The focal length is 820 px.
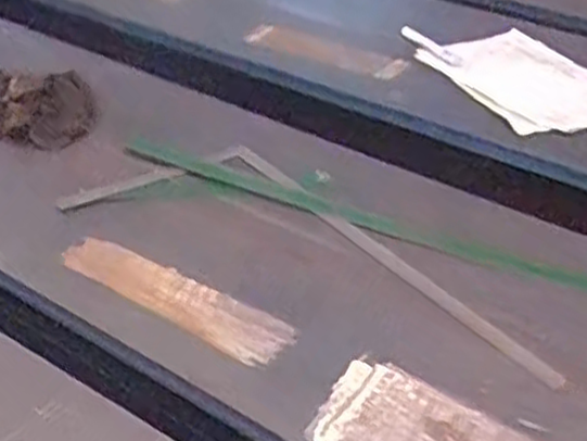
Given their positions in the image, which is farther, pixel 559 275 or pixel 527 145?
pixel 527 145

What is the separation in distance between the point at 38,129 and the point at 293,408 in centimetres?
53.9

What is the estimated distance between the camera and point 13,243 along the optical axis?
0.87 meters

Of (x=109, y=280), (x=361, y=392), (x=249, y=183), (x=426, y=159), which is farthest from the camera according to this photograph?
(x=426, y=159)

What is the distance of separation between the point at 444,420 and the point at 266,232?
0.30 meters

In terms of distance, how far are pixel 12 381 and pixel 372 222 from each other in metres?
0.42

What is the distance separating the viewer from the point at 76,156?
1001 mm

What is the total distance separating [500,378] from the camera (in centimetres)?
73.9

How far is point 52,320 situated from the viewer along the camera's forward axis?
795 mm

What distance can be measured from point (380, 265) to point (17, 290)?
0.37 meters

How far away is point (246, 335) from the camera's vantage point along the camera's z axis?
2.524 ft

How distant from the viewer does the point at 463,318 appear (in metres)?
0.81

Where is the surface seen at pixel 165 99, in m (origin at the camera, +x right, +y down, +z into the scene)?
(-0.176, -0.167, 1.124)

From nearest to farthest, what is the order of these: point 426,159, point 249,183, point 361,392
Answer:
point 361,392 < point 249,183 < point 426,159

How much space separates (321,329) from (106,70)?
0.57 m

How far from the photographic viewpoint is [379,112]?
1.15 metres

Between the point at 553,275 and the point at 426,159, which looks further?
the point at 426,159

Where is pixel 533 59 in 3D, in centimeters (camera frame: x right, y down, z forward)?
(35.6, -24.0, 123.3)

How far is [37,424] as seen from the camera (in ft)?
2.27

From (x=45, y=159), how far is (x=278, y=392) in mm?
468

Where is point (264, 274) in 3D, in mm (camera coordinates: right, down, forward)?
(-30, 55, 835)

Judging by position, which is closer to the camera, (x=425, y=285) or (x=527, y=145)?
(x=425, y=285)

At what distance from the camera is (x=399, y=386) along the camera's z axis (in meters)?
0.72
